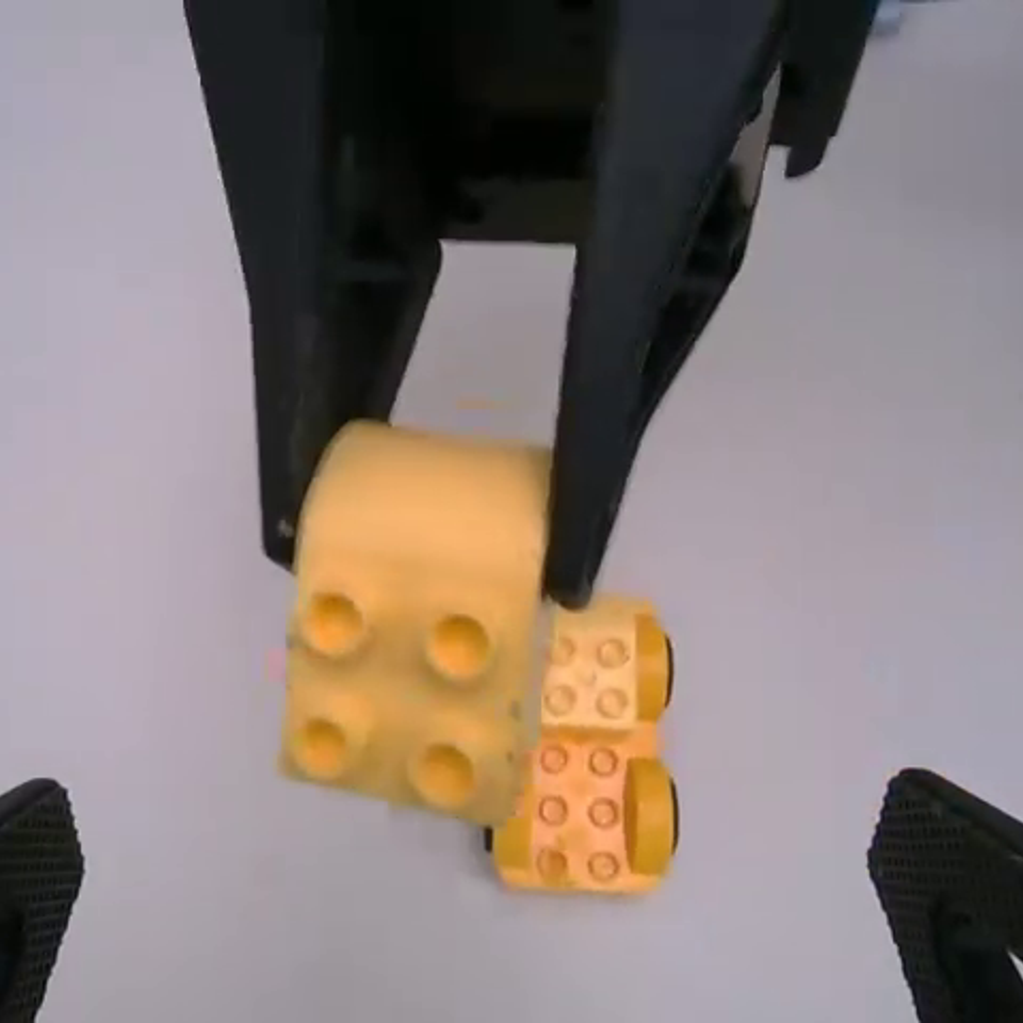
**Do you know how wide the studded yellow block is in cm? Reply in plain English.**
3.1 cm or so.

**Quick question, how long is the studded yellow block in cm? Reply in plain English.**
Looks like 4.8 cm.

